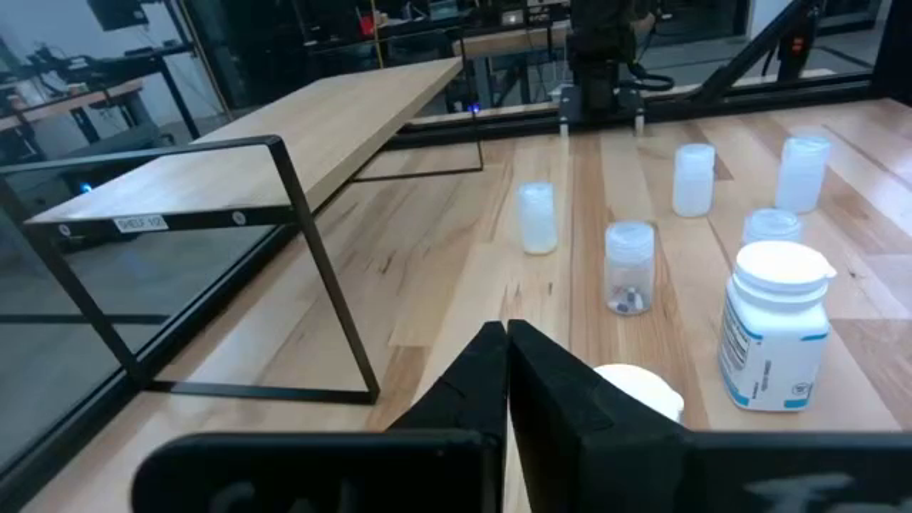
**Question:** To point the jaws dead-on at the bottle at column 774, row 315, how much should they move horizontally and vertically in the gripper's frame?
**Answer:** Right by 5.6 inches and down by 1.8 inches.

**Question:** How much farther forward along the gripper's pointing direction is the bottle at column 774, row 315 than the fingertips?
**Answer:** 4.2 inches.

